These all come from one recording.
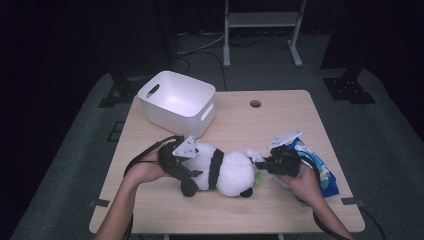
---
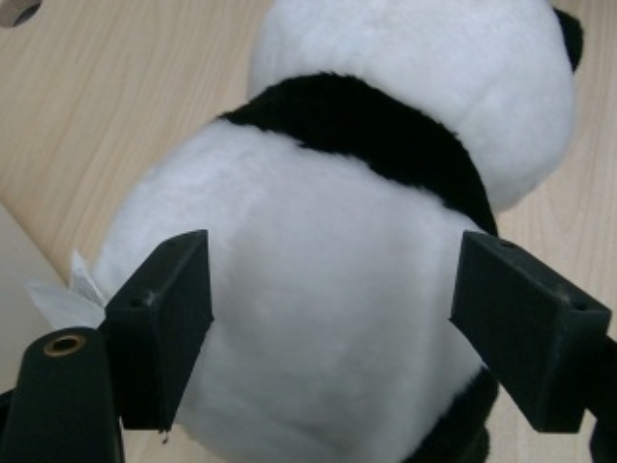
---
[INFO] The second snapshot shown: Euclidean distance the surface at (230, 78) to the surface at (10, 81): 20.1 centimetres
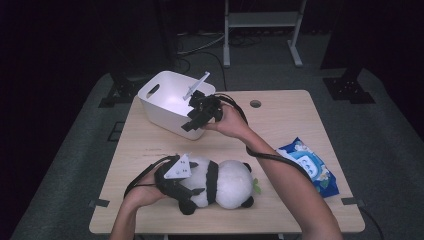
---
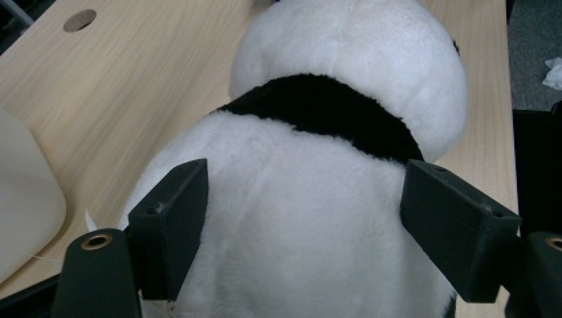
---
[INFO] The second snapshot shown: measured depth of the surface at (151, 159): 28.2 centimetres
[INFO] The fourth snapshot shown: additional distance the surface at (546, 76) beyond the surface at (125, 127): 62.7 centimetres
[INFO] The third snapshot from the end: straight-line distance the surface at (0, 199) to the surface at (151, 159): 12.2 centimetres
